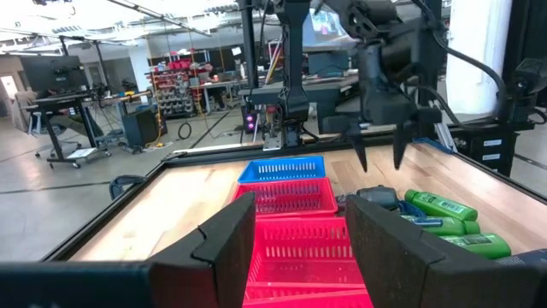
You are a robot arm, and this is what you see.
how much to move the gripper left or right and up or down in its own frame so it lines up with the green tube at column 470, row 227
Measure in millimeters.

right: 254 millimeters / down: 162 millimeters

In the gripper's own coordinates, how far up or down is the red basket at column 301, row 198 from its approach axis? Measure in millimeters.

down: 195 millimeters

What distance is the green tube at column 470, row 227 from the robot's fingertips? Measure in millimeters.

around 375 millimeters

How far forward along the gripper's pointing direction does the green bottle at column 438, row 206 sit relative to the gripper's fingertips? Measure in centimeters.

around 26.5 centimeters

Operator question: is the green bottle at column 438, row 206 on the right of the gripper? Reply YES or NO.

YES

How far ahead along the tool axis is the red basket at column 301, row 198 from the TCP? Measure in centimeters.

around 36.6 centimeters

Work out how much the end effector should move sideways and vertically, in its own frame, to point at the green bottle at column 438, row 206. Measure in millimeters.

right: 231 millimeters / down: 155 millimeters

